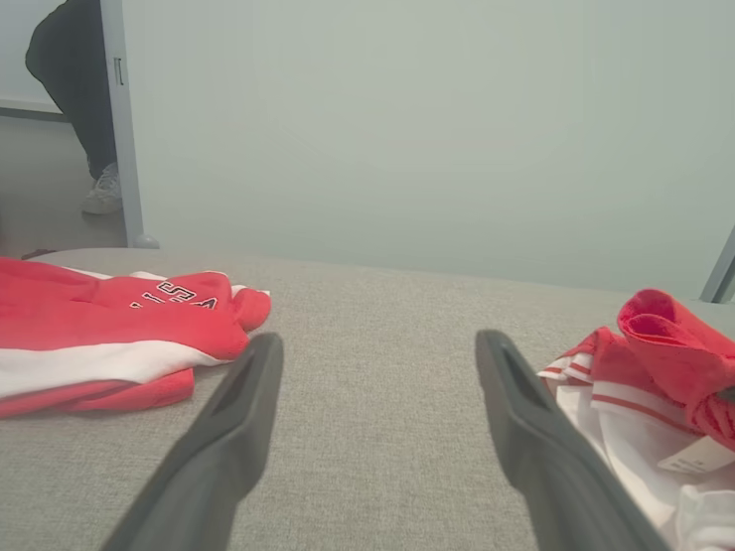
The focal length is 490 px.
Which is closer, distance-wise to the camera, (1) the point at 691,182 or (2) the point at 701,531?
(2) the point at 701,531

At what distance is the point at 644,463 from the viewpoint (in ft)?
0.789

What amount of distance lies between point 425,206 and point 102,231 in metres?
1.162

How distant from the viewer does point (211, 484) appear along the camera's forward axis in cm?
6.6

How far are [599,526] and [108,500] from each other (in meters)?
0.226

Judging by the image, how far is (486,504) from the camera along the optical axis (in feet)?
0.749

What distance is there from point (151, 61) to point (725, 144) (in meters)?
0.837

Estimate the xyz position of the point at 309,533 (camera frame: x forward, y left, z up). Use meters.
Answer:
(0.209, 0.026, -0.115)

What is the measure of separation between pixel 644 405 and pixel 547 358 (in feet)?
0.321

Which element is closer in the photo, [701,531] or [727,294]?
[701,531]

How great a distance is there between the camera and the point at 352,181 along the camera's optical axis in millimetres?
753

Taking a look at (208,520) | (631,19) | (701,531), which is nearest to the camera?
(208,520)

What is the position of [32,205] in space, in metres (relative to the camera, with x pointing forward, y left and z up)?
(1.610, 1.081, 0.227)

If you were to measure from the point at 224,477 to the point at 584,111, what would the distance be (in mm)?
760

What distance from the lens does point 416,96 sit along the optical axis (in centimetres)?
69.9

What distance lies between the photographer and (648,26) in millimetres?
653

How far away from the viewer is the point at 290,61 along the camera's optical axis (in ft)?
2.247

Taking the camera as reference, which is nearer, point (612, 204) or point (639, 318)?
point (639, 318)

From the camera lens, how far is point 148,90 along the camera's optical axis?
0.710 meters

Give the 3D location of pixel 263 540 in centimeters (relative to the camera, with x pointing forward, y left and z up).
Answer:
(20.5, 4.5, -11.6)

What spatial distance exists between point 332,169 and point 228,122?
0.525 feet

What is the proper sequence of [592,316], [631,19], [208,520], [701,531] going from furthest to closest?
[631,19], [592,316], [701,531], [208,520]

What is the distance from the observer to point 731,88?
2.234 ft
